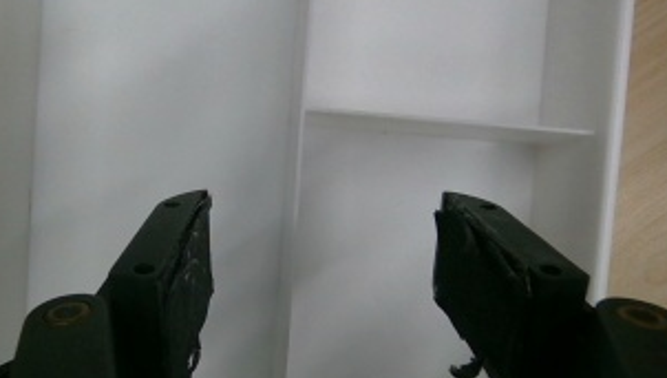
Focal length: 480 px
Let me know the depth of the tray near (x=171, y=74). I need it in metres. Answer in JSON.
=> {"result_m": 0.140}
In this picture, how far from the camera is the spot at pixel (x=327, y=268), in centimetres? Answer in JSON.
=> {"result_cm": 14.9}
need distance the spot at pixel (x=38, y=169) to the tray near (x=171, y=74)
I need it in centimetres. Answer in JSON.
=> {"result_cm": 4.8}
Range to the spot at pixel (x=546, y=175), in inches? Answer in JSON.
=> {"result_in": 6.2}
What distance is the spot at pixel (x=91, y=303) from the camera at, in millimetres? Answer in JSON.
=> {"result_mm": 66}
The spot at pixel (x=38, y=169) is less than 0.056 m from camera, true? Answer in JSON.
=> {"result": false}
